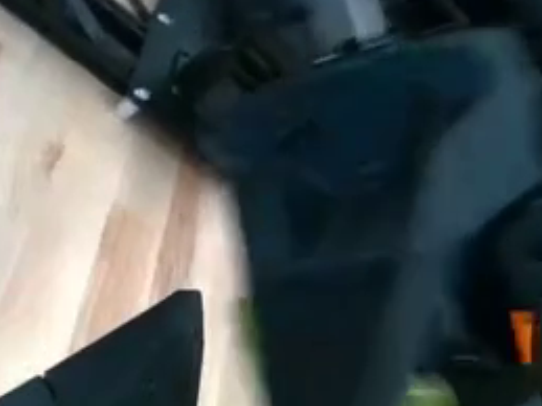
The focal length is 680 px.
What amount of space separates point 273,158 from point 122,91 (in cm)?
41.4

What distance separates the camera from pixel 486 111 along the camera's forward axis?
0.12 m

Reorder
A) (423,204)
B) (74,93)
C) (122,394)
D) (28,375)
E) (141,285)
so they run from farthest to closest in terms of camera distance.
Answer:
(74,93)
(141,285)
(28,375)
(423,204)
(122,394)

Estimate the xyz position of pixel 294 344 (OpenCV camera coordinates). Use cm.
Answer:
(0.3, 1.9, 9.3)

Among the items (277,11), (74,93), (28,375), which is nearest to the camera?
(277,11)

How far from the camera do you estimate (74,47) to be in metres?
0.50

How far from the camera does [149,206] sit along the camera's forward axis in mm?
489

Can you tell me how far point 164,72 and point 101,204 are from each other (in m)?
0.13

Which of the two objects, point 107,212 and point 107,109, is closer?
point 107,212

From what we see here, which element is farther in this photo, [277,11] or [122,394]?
[277,11]

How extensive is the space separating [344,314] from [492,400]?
5.7 cm

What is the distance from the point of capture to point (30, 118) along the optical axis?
448mm

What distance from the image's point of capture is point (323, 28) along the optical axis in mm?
140

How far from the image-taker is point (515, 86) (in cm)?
11.9

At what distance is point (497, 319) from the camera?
15.6cm

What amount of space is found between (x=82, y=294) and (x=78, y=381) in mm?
349

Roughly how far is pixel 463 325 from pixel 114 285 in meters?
0.31

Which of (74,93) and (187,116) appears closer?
(74,93)

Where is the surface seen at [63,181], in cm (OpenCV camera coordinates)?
(-13.2, -1.4, 44.3)

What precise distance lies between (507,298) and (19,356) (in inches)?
11.06

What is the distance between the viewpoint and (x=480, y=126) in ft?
0.38

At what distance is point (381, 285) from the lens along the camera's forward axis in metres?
0.10

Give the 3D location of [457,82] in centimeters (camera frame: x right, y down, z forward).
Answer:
(3.3, -2.1, 11.8)
